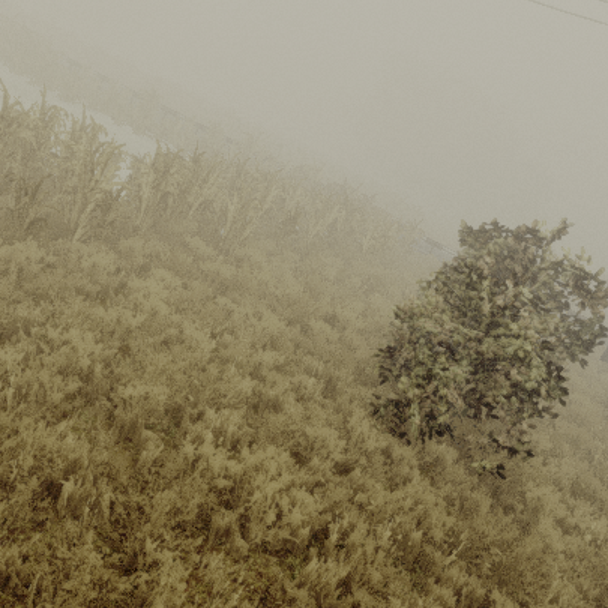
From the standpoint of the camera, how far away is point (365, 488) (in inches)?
219

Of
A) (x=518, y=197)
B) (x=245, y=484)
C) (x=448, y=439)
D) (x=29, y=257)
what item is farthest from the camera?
(x=518, y=197)

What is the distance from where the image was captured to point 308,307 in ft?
29.1

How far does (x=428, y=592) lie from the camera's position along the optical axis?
15.6 feet

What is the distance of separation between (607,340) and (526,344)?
2362 centimetres

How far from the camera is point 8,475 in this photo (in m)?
3.91

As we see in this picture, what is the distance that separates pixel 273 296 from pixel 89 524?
5993 millimetres

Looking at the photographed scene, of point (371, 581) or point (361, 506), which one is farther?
point (361, 506)

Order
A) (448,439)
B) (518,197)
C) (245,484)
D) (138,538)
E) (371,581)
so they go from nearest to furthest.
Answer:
(138,538) < (371,581) < (245,484) < (448,439) < (518,197)

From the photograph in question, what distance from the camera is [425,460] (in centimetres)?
663

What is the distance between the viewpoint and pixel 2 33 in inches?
892

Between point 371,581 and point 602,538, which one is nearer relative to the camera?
point 371,581

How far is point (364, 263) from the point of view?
46.0 feet

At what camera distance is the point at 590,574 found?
5.75 meters

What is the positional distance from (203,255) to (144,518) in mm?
6325

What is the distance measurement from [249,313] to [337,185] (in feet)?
50.6

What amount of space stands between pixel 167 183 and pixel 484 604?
7.99 m

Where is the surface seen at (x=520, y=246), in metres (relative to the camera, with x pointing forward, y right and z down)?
(8.24, 3.86, -1.04)

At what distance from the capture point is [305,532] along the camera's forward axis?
4.59 meters

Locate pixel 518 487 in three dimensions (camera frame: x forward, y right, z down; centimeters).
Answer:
(659, 289, 240)

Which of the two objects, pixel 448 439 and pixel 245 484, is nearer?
pixel 245 484
